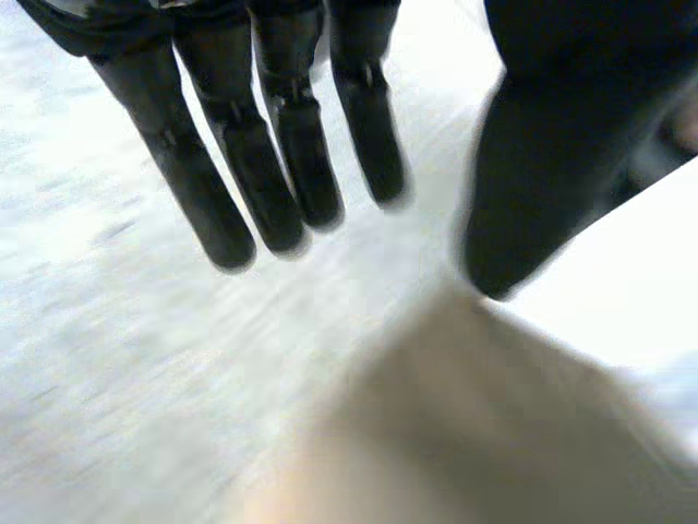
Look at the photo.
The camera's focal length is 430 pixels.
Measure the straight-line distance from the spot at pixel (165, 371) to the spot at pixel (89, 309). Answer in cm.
14.2 cm
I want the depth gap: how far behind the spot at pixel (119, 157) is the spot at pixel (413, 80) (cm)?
81.5 cm
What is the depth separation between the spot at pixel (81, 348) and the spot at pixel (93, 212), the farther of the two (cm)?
11.1 cm
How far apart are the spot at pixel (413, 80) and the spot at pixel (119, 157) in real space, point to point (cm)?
116.1 cm
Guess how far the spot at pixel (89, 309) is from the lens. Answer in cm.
62.3 cm
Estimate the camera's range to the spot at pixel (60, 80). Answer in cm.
80.3 cm
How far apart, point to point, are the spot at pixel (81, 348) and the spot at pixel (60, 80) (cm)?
54.2 cm
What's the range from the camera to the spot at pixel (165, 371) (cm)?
63.0 cm
